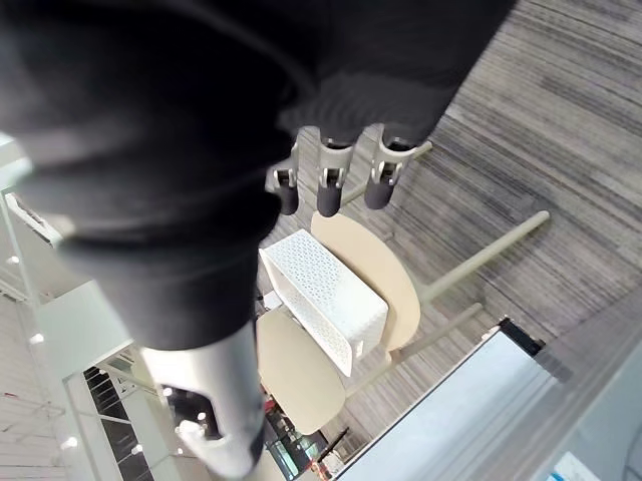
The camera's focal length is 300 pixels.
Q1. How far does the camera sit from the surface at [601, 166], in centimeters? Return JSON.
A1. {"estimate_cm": 62.4}

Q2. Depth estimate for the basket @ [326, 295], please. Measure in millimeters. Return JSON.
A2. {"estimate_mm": 772}

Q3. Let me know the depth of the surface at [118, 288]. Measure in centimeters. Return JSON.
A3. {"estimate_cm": 5.6}

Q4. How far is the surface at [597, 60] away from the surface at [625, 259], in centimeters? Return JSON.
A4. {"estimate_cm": 42.6}

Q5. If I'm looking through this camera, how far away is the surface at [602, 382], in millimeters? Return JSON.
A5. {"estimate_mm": 385}

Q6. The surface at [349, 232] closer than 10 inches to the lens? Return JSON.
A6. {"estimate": false}

